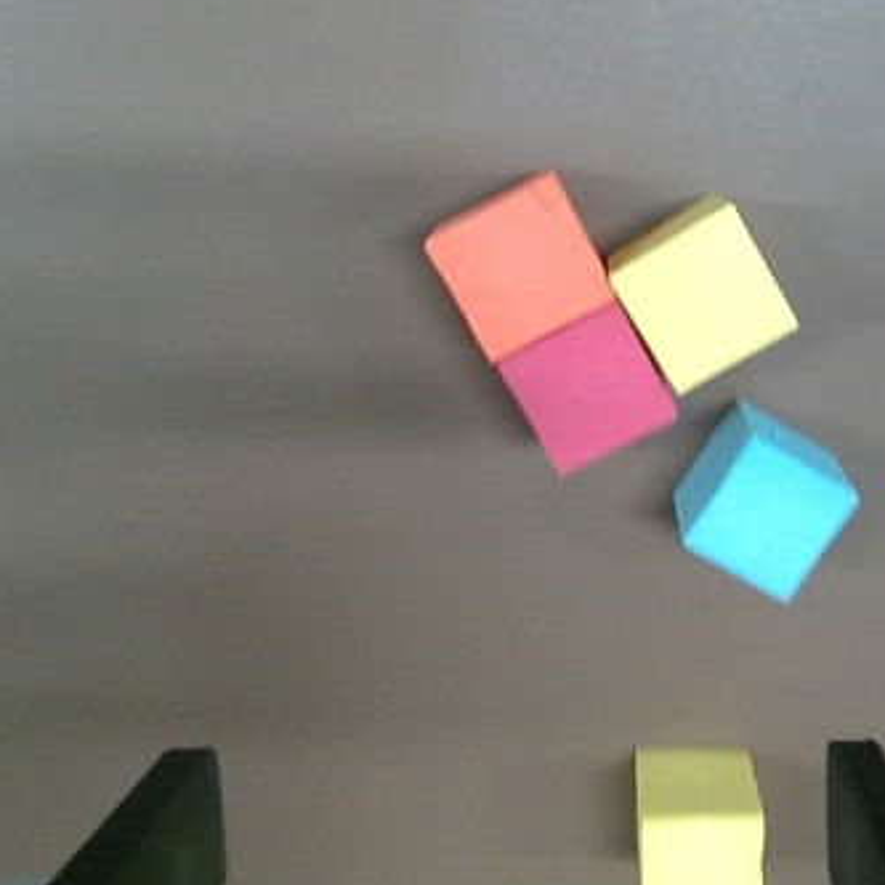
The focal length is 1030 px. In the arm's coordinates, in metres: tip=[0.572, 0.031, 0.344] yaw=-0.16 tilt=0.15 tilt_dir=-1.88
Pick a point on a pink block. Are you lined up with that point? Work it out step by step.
Pink block: pixel (591, 389)
Where the gripper would land: (577, 344)
Error right in the image ≈ 0.005 m
Error up in the image ≈ -0.020 m
Image right, in the arm's axes = (cos(yaw), sin(yaw)) = (cos(-0.16), sin(-0.16)) = (0.987, -0.159)
Image up, in the arm's axes = (-sin(yaw), cos(yaw)) = (0.159, 0.987)
Move = error right * image right + error up * image up = 0.005 * (0.987, -0.159) + (-0.020) * (0.159, 0.987) = (0.002, -0.021) m
Target = tip + move = (0.572, 0.031) + (0.002, -0.021) = (0.574, 0.010) m
Length of the move = sqrt(0.002^2 + (-0.021)^2) = 0.021 m
Lined up (within 0.02 m)? 0.021 >= 0.02, so no
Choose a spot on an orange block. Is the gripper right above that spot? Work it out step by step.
Orange block: pixel (519, 261)
Where the gripper would land: (577, 344)
Error right in the image ≈ -0.024 m
Error up in the image ≈ 0.037 m
Image right, in the arm's axes = (cos(yaw), sin(yaw)) = (cos(-0.16), sin(-0.16)) = (0.987, -0.159)
Image up, in the arm's axes = (-sin(yaw), cos(yaw)) = (0.159, 0.987)
Move = error right * image right + error up * image up = -0.024 * (0.987, -0.159) + 0.037 * (0.159, 0.987) = (-0.018, 0.040) m
Target = tip + move = (0.572, 0.031) + (-0.018, 0.040) = (0.554, 0.071) m
Length of the move = sqrt((-0.018)^2 + 0.040^2) = 0.044 m
Lined up (within 0.02 m)? 0.044 >= 0.02, so no
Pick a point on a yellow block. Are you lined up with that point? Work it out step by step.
Yellow block: pixel (697, 793)
Where the gripper would land: (577, 344)
Error right in the image ≈ 0.059 m
Error up in the image ≈ -0.250 m
Image right, in the arm's axes = (cos(yaw), sin(yaw)) = (cos(-0.16), sin(-0.16)) = (0.987, -0.159)
Image up, in the arm's axes = (-sin(yaw), cos(yaw)) = (0.159, 0.987)
Move = error right * image right + error up * image up = 0.059 * (0.987, -0.159) + (-0.250) * (0.159, 0.987) = (0.018, -0.256) m
Target = tip + move = (0.572, 0.031) + (0.018, -0.256) = (0.590, -0.225) m
Length of the move = sqrt(0.018^2 + (-0.256)^2) = 0.257 m
Lined up (within 0.02 m)? 0.257 >= 0.02, so no
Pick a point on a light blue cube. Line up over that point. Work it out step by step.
Light blue cube: pixel (766, 495)
Where the gripper would land: (577, 344)
Error right in the image ≈ 0.084 m
Error up in the image ≈ -0.070 m
Image right, in the arm's axes = (cos(yaw), sin(yaw)) = (cos(-0.16), sin(-0.16)) = (0.987, -0.159)
Image up, in the arm's axes = (-sin(yaw), cos(yaw)) = (0.159, 0.987)
Move = error right * image right + error up * image up = 0.084 * (0.987, -0.159) + (-0.070) * (0.159, 0.987) = (0.072, -0.082) m
Target = tip + move = (0.572, 0.031) + (0.072, -0.082) = (0.644, -0.051) m
Length of the move = sqrt(0.072^2 + (-0.082)^2) = 0.109 m
Lined up before the move (within 0.02 m)? 0.109 >= 0.02, so no
